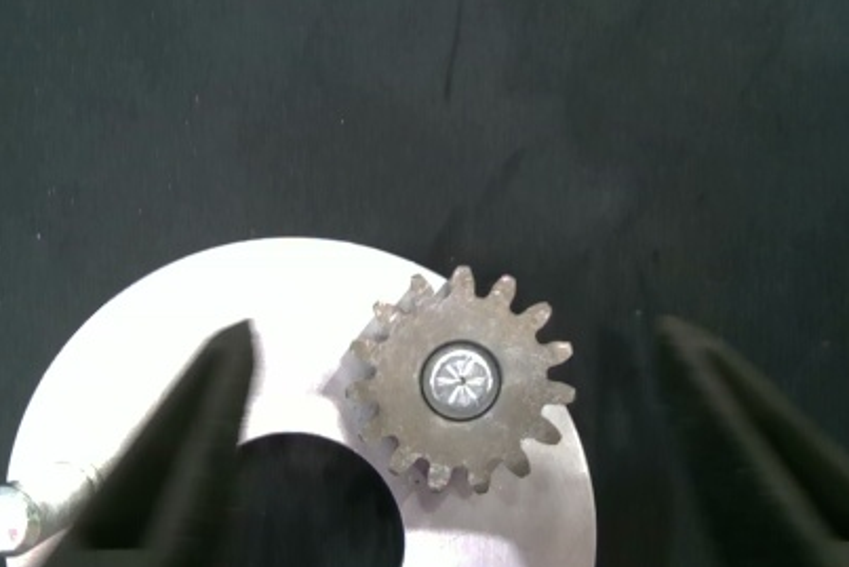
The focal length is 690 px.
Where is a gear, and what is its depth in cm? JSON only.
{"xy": [460, 388], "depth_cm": 11.7}
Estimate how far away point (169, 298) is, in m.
0.153
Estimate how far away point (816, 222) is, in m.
0.152
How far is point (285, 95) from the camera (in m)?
0.155
